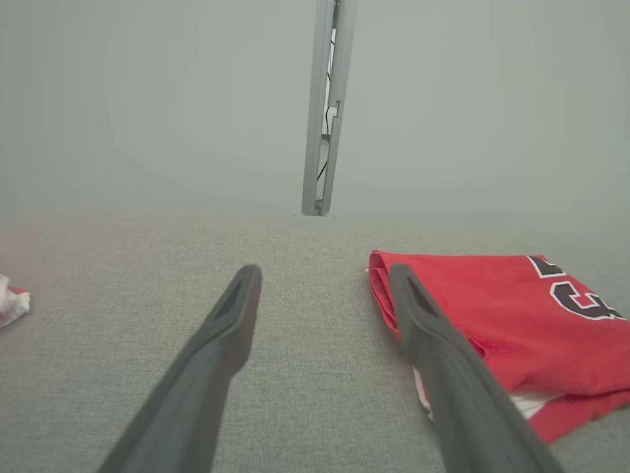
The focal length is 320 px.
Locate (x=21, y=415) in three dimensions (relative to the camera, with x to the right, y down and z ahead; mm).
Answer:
(-169, 103, 179)

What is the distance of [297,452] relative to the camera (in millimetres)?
174

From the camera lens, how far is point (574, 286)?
0.851ft

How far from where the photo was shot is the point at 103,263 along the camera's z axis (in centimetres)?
31.6

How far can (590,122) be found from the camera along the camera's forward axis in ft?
2.378

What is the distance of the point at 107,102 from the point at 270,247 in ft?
1.765

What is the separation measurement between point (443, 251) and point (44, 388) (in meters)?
0.390

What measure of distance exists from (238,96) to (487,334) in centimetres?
63.6

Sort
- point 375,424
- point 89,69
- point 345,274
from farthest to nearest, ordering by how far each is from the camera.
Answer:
1. point 89,69
2. point 345,274
3. point 375,424

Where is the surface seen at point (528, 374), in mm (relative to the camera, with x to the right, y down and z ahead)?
(135, 87, 188)

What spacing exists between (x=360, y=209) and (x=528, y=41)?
505mm

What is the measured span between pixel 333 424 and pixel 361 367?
0.047m

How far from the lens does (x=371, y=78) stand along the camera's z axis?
67.9cm

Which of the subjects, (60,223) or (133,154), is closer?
(60,223)

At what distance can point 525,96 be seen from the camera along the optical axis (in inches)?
27.51

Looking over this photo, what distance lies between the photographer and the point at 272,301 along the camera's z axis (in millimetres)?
279

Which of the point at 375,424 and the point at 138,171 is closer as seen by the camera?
the point at 375,424

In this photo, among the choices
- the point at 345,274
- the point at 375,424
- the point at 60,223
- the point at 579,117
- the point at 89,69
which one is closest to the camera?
the point at 375,424

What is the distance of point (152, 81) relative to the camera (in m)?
0.644

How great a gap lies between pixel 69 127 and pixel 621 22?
117.6 cm

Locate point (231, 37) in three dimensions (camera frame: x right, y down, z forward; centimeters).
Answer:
(-15.7, -37.4, 62.1)

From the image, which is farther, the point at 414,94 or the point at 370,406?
the point at 414,94

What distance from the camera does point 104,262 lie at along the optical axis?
319 millimetres
